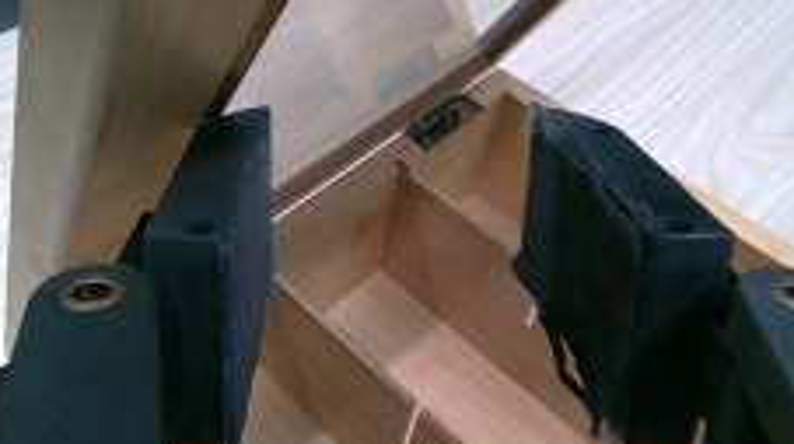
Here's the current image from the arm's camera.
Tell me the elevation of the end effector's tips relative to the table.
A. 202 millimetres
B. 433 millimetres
A
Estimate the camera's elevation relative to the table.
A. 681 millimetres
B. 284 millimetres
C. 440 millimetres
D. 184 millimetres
B
